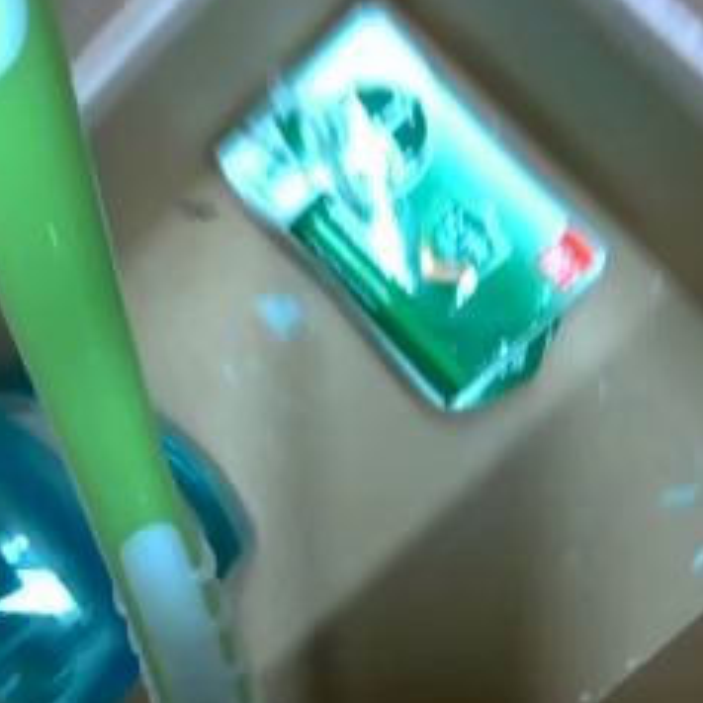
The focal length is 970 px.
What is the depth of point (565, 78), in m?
0.205
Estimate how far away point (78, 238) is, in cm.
6.7
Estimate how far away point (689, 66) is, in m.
0.159
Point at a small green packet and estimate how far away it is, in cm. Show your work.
Location: (369, 164)
Edge pixels: (288, 75), (542, 349)
Span in the image = sqrt((542 - 288)^2 + (349 - 75)^2) = 374 px
Physical span ≈ 9.4 cm
Distance = focal length * physical span / span in the image = 970 * 9.4 / 374 = 24.4 cm
